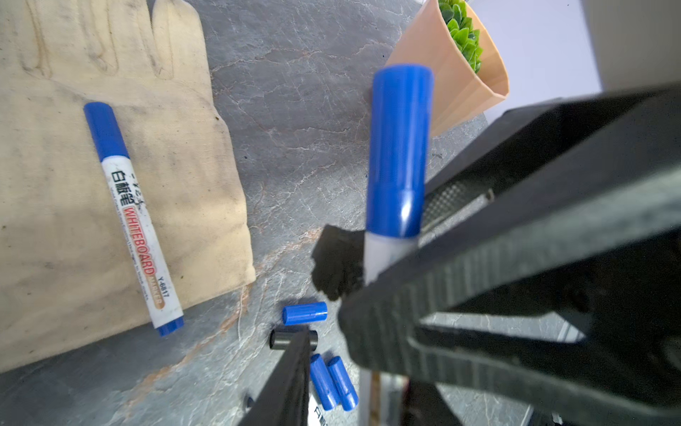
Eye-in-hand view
1. Where does the blue pen cap at (403,83) sit relative to the end effector, in its frame, along all three axes? I need it in inches. A rough figure will do. Format: JSON Use signs: + is right and down and forward.
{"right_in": 1, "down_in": -3, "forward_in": 0}
2. Where does the cream work glove sit relative to the end effector, in its frame, along all three axes? I need it in inches. A rough figure will do. Format: JSON Use signs: + is right and down and forward.
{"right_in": -7, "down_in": -4, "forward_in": 5}
3. Where does the plant pot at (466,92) sit relative to the end effector, in its frame, along all three axes? I need it in inches. A rough figure will do. Format: JSON Count right and down and forward as positive.
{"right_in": 5, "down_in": -3, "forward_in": 8}
